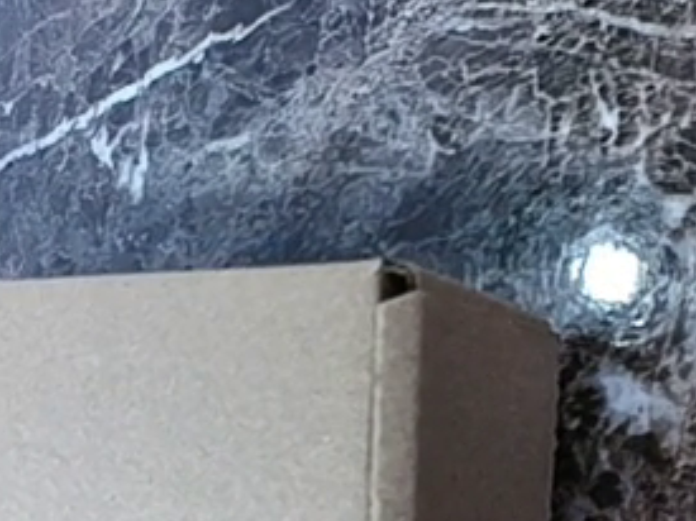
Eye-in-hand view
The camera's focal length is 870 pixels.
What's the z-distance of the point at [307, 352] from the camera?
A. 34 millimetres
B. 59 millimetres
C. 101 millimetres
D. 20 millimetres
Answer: C
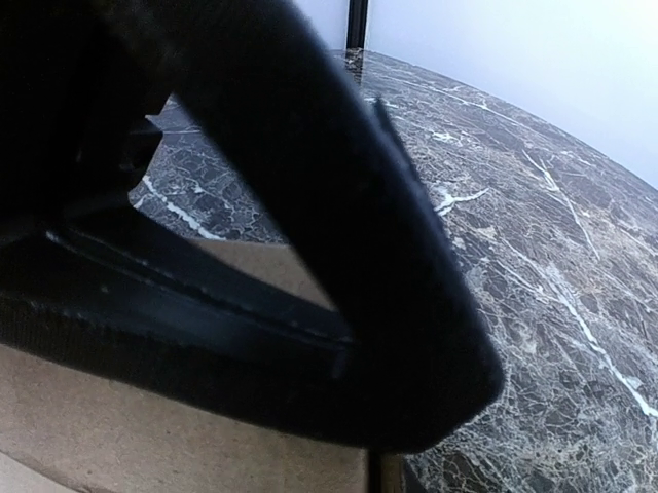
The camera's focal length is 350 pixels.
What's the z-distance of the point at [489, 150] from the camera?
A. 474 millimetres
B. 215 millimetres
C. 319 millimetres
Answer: C
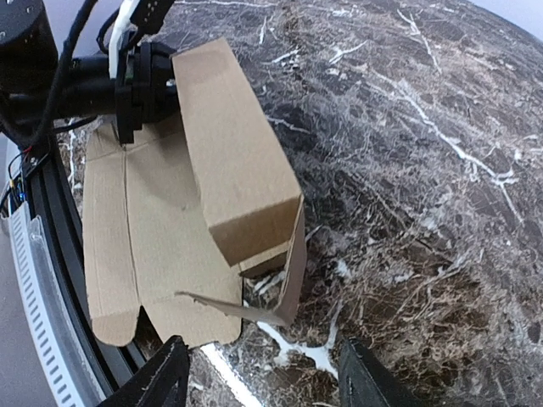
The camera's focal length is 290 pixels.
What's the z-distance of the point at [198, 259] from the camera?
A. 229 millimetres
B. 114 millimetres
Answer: A
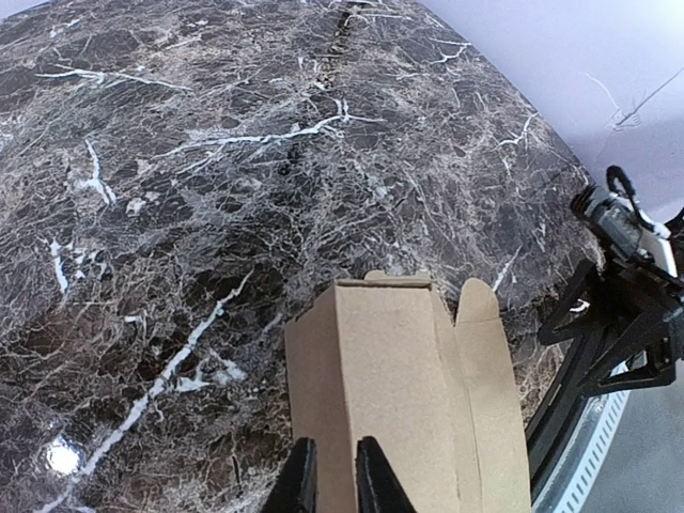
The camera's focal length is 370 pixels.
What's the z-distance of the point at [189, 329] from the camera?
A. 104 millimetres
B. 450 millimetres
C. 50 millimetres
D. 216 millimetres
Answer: D
